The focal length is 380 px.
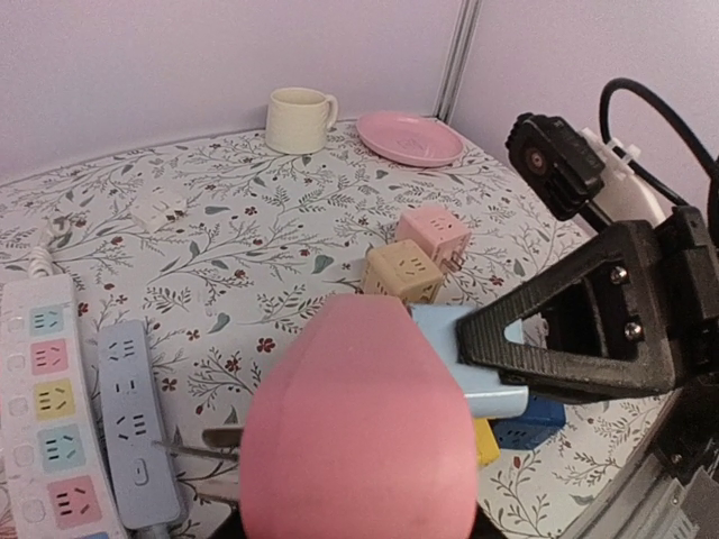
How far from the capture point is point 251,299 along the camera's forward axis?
36.5 cm

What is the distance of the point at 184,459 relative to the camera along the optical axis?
0.242m

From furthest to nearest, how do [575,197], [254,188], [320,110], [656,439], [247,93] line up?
[247,93] > [320,110] > [254,188] > [656,439] > [575,197]

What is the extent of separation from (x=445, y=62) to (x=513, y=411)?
84.5cm

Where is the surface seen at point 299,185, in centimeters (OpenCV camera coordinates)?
(-8.0, -11.0, 52.4)

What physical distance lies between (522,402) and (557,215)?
0.105 meters

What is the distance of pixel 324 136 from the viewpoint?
59.6 cm

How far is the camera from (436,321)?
0.438 feet

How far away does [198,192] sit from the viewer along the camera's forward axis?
0.480 metres

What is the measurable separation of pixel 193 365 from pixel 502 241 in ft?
1.359

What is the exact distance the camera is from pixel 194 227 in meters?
0.430

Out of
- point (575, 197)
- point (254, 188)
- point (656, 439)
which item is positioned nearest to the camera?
point (575, 197)

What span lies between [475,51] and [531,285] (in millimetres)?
799

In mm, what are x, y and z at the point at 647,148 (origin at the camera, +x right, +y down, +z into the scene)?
(473, -188, 479)

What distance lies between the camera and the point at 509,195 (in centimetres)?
60.3

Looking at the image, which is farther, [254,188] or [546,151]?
[254,188]

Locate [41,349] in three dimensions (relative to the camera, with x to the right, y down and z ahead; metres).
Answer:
(-0.263, 0.071, 0.238)

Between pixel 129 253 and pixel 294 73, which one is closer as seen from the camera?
pixel 129 253

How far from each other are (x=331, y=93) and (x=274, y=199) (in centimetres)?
33.1

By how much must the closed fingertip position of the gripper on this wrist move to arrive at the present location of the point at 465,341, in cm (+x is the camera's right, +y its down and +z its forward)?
(3.6, -2.6, 2.9)

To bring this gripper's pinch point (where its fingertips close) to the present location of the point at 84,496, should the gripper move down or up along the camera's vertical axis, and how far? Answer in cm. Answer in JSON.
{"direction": "down", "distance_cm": 10.1}

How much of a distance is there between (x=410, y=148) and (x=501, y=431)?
516 millimetres

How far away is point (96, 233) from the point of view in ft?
1.293

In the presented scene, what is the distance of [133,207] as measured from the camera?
41.3cm

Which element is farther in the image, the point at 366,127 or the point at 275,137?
the point at 366,127

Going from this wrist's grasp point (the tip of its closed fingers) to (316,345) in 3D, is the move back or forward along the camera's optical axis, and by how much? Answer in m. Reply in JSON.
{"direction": "back", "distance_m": 0.021}

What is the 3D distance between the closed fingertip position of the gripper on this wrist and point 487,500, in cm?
23.1
